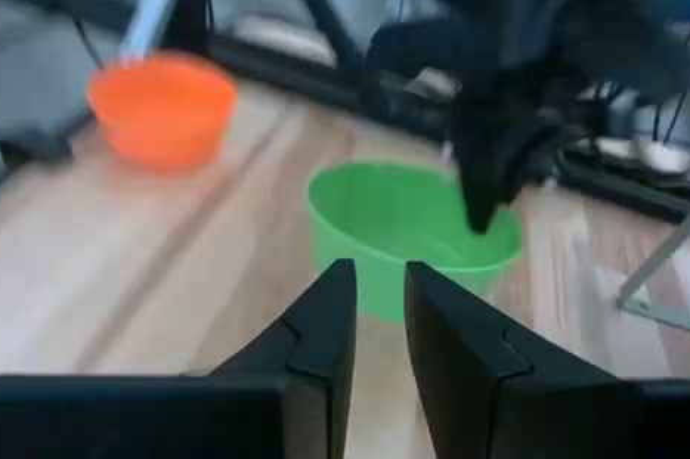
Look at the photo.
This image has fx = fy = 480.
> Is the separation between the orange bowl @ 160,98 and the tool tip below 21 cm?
No
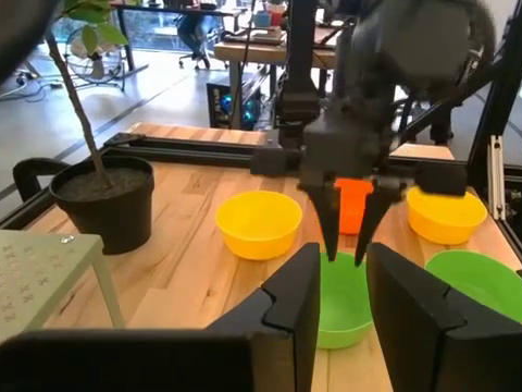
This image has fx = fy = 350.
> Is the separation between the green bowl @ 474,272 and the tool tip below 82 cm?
Yes
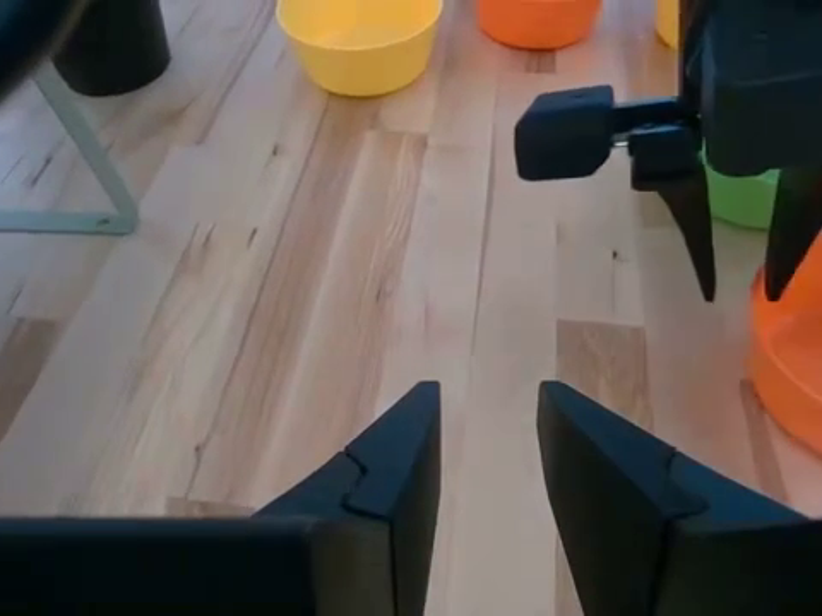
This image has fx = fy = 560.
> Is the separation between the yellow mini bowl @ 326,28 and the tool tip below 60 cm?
Yes
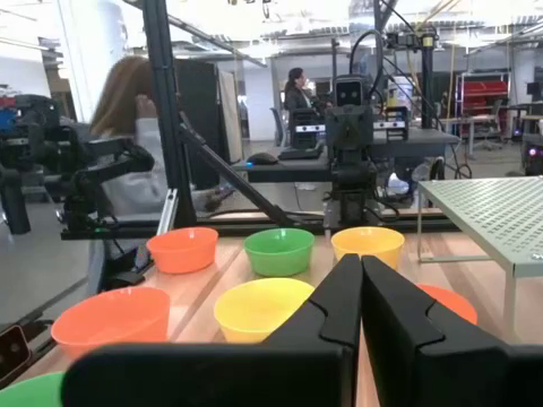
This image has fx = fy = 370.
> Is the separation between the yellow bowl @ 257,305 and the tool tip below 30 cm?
No
